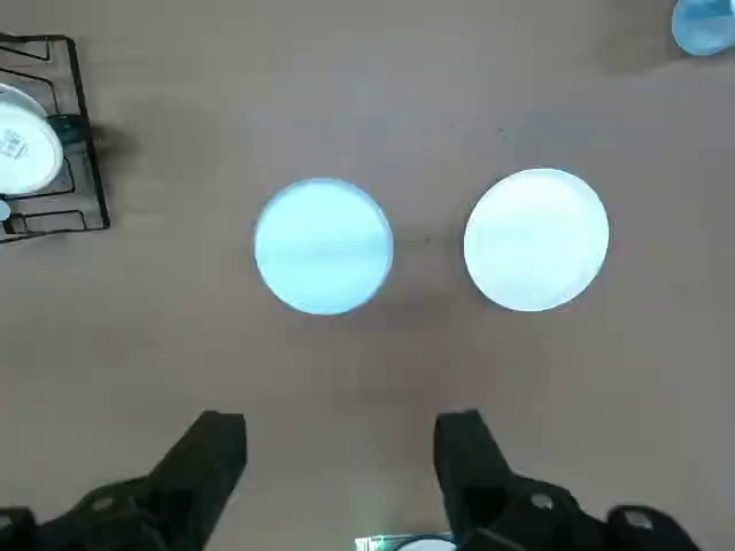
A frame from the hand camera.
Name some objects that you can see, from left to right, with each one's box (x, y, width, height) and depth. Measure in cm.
black wire dish rack: [0, 32, 110, 211]; 53.2 cm
white cup: [0, 83, 64, 112]; 42.6 cm
white plate: [254, 179, 139, 136]; 55.7 cm
white plate: [464, 169, 146, 142]; 58.0 cm

